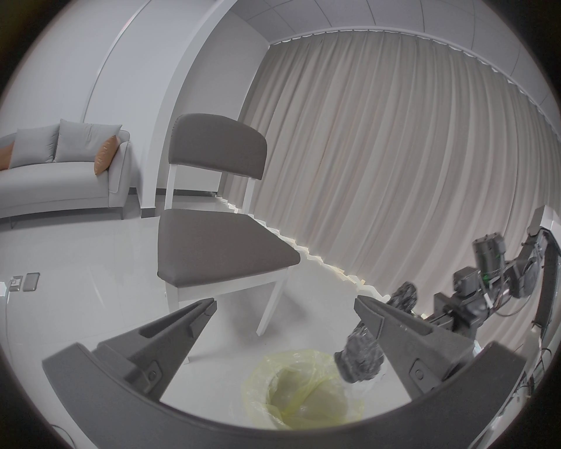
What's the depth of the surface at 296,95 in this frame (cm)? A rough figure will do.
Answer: 145 centimetres
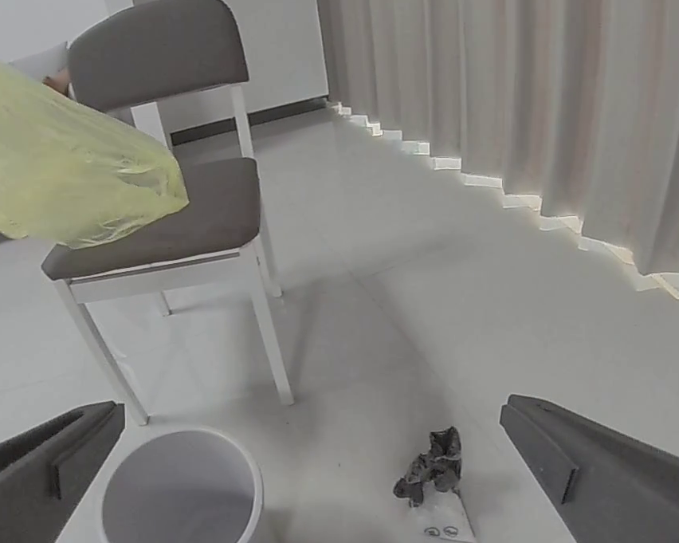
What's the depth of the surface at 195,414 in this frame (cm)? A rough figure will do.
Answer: 87 centimetres
